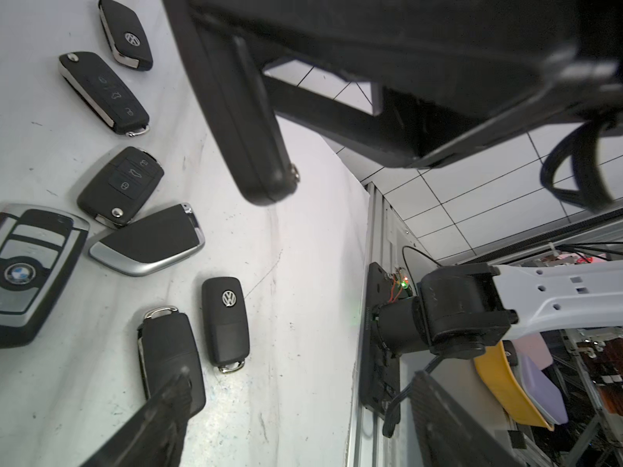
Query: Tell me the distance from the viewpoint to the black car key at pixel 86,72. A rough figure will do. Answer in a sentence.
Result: The camera is 20 centimeters from the black car key at pixel 86,72.
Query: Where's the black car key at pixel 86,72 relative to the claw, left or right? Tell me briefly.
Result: Left, judging by the image.
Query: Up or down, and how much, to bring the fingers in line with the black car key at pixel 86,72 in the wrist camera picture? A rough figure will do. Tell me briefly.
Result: 10 centimeters up in the tool frame.
